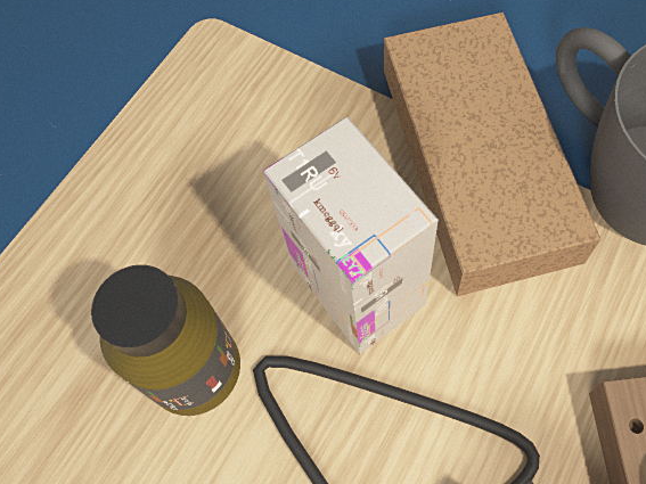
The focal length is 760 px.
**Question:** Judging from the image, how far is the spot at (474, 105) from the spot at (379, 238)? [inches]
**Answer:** 5.0 in

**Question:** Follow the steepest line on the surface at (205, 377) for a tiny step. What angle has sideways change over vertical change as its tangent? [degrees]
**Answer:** 0 degrees

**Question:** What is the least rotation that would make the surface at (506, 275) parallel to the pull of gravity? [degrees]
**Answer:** 0 degrees

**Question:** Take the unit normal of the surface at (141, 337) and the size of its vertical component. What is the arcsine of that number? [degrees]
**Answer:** 89 degrees

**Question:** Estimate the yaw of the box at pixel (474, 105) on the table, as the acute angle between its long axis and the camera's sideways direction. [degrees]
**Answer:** 77 degrees

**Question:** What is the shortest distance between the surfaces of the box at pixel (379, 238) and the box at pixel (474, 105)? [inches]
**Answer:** 0.6 in

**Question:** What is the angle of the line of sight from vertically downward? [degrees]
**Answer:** 23 degrees

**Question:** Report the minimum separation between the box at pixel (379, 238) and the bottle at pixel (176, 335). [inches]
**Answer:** 1.7 in

